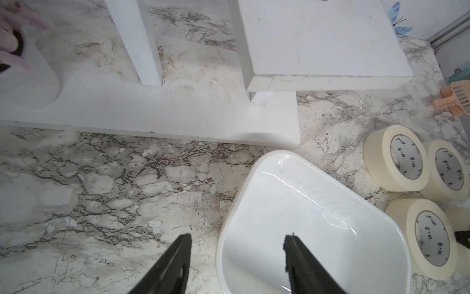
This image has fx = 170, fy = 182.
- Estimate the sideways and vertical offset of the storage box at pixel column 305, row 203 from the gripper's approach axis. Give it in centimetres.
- 11.0 cm to the right and 10.5 cm down
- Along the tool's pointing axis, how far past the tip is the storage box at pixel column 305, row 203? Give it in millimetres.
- Roughly 138 mm
